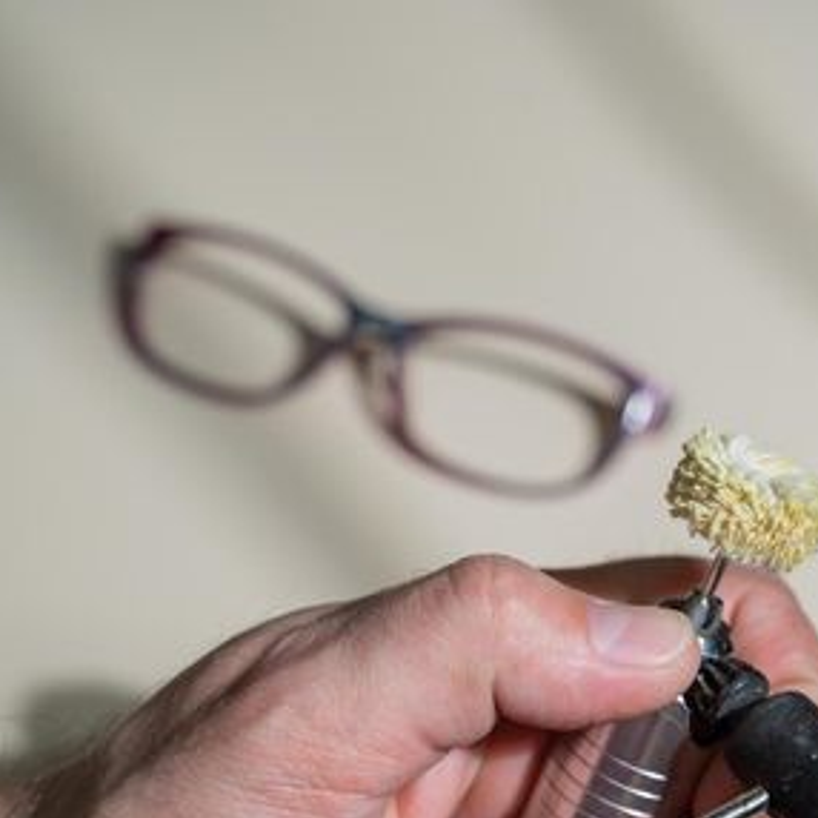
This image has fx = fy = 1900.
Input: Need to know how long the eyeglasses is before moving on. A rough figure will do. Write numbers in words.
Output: Thirteen centimetres.
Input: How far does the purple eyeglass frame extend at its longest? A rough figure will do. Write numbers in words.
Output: Thirteen centimetres.
